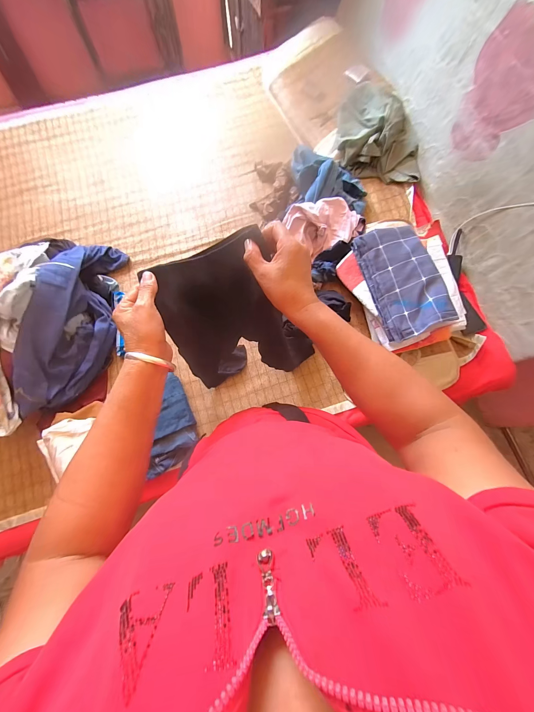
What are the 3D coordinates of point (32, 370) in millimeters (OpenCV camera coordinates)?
(-699, 42, 803)

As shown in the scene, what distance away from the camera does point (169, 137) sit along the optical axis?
1.220 metres

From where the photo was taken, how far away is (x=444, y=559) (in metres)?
0.142

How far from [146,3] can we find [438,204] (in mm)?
1865

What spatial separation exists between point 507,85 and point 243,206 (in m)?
0.884

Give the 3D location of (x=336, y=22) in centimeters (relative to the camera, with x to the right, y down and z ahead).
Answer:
(31.3, -150.4, 121.7)

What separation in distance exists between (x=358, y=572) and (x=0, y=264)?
1.182 meters

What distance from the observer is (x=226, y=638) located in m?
0.135

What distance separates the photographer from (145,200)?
113.9 cm

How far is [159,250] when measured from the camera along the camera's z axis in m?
1.086

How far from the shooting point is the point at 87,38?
140.2 cm

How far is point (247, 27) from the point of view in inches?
56.00

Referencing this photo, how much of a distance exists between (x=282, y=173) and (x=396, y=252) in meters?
0.573

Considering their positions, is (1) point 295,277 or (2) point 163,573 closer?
(2) point 163,573

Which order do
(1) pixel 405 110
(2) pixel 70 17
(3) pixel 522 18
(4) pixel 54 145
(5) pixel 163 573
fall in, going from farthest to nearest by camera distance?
(2) pixel 70 17, (4) pixel 54 145, (1) pixel 405 110, (3) pixel 522 18, (5) pixel 163 573

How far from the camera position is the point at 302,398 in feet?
3.145

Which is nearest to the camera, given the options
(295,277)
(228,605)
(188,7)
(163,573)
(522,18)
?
(228,605)

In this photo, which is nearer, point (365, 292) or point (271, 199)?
point (365, 292)

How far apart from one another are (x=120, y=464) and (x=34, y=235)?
4.148 ft

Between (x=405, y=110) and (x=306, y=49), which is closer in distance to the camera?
(x=405, y=110)

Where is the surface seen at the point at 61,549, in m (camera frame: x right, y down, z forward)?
(-0.190, 0.179, 0.250)

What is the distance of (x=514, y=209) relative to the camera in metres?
0.829

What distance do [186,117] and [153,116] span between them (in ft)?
0.468
